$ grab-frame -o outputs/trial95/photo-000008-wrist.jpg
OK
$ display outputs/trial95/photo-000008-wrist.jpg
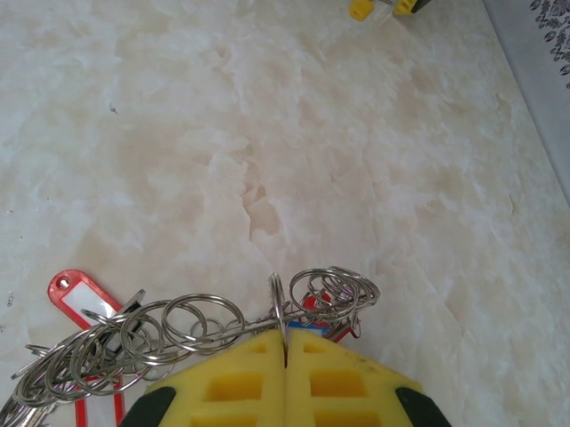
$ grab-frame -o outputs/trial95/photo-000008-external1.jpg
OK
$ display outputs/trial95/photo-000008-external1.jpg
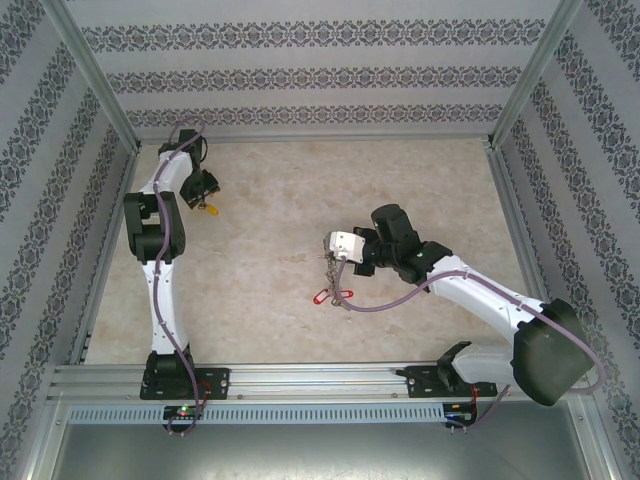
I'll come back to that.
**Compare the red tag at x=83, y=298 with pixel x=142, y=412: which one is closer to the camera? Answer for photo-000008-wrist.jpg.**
pixel x=142, y=412

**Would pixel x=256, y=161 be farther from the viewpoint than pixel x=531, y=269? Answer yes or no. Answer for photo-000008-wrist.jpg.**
no

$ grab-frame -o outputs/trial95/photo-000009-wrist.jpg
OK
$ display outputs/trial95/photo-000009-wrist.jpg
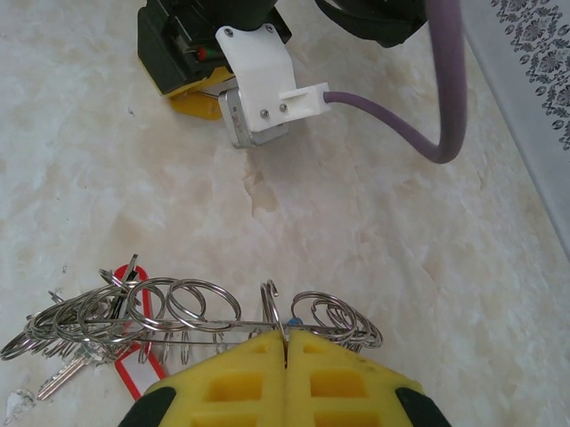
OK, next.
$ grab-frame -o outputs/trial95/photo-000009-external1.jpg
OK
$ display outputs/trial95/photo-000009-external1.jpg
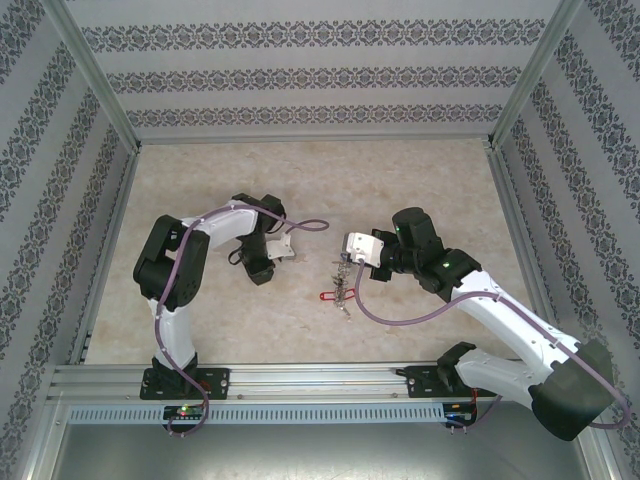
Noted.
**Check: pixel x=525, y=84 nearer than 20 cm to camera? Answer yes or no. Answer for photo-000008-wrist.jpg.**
no

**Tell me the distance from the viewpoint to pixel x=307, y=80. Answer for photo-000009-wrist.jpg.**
38.9 cm

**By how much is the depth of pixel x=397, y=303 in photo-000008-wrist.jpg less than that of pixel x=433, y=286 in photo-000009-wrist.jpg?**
6.7 cm

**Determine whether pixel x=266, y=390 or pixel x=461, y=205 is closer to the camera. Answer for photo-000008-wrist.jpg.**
pixel x=266, y=390

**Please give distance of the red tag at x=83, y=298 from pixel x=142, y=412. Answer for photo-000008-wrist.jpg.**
17.0 cm

